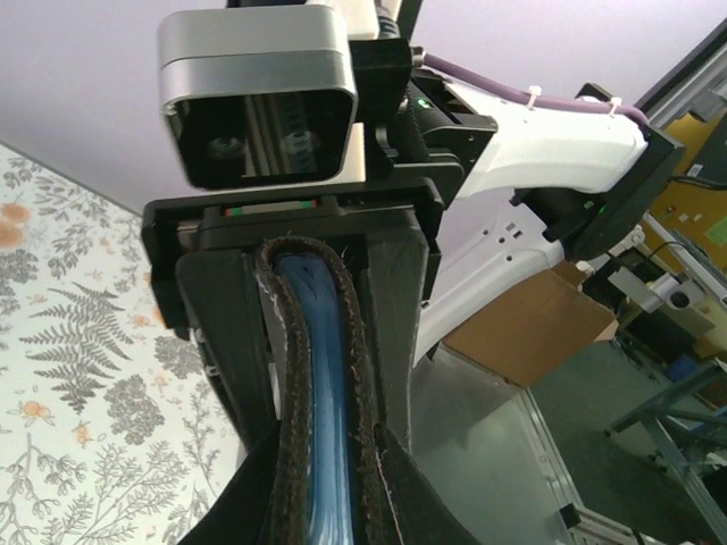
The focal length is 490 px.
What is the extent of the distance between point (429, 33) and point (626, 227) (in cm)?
36.0

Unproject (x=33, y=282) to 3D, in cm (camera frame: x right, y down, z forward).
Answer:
(-33.4, 1.0, 46.7)

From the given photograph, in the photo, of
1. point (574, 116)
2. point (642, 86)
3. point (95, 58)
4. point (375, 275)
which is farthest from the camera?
point (642, 86)

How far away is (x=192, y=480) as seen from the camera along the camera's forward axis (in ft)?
1.42

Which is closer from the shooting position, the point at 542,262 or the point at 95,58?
the point at 542,262

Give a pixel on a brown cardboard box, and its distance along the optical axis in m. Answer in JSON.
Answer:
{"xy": [531, 329], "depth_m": 0.916}

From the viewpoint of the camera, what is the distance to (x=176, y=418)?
0.47m

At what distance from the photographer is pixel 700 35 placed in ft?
2.20

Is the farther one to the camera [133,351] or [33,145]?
[33,145]

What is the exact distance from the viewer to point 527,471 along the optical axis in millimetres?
824

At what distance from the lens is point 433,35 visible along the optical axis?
0.63 m

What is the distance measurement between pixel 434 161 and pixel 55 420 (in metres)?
0.37

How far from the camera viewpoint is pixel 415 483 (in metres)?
0.07

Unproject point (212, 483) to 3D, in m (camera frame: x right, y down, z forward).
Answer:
(-0.140, 0.196, 0.445)

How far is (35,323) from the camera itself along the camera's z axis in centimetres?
43.7

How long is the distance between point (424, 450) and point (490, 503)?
0.394 ft

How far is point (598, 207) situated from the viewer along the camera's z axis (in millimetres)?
416

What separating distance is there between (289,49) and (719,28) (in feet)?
2.31
